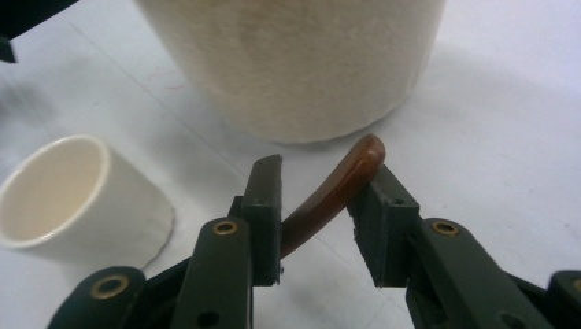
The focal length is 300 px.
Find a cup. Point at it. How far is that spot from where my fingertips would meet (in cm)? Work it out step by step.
Where the fingertips would meet: pixel (313, 187), depth ≈ 11.2 cm
Cup: pixel (88, 214), depth ≈ 13.6 cm
Forward = object depth - fingertip depth = 13.6 - 11.2 = 2.4 cm
Right of the fingertips ≈ -10.2 cm
Down from the fingertips ≈ 1.5 cm
Straight-line distance = √(forward² + right² + down²) = √(2.4² + (-10.2)² + 1.5²) = 10.6 cm
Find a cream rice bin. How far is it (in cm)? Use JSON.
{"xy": [306, 66], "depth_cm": 13.3}
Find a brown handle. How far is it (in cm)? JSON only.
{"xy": [354, 173], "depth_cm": 8.9}
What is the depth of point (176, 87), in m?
0.28
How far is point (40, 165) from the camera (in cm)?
16.3
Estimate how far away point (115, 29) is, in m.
0.36
